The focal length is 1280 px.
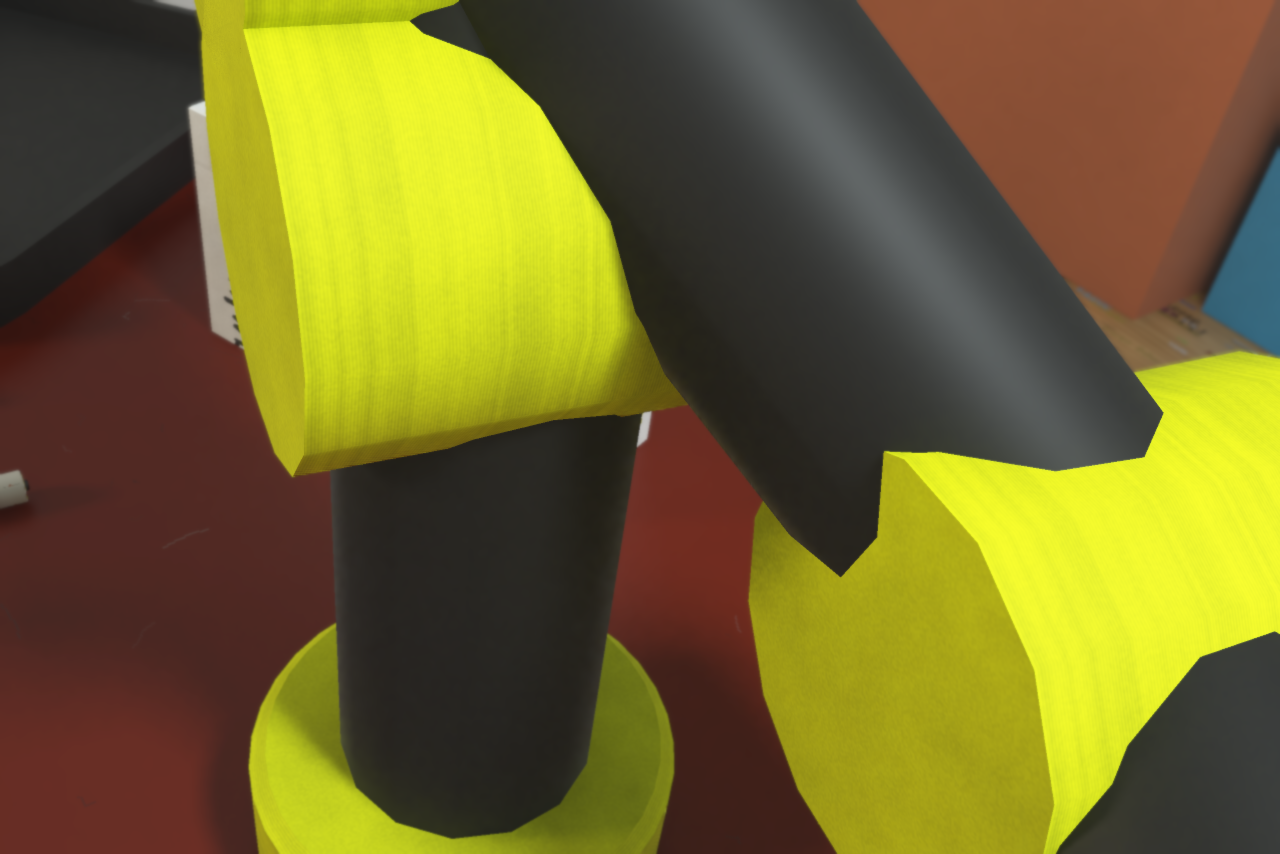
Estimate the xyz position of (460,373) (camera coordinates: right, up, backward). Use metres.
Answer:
(-0.028, 0.008, -0.198)

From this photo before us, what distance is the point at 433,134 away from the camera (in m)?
0.185

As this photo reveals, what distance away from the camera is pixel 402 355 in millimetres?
191

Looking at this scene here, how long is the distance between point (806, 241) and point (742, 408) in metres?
0.029

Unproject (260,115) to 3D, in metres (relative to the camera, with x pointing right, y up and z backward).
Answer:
(-0.054, 0.044, -0.181)

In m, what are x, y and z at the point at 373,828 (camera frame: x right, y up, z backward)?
(-0.062, -0.094, -0.300)

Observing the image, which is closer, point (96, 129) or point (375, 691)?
point (375, 691)

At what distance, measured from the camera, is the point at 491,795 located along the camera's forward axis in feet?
0.958

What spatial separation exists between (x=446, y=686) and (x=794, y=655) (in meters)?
0.079

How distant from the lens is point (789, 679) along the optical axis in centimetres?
23.1

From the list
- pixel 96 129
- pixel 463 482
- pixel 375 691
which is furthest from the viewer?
pixel 96 129

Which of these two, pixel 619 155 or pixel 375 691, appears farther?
pixel 375 691

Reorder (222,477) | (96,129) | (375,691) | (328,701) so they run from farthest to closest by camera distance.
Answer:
(96,129) > (222,477) > (328,701) > (375,691)

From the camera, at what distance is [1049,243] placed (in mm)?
2141

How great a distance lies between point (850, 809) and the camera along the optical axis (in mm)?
219

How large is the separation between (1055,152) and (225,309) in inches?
72.53

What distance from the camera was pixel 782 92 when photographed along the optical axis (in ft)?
0.604

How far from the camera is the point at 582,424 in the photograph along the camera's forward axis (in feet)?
0.756

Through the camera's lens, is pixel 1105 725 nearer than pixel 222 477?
Yes

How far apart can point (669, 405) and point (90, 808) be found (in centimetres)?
20.4

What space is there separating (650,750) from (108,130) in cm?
43.5

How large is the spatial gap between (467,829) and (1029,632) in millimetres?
172

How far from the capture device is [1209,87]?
72.35 inches
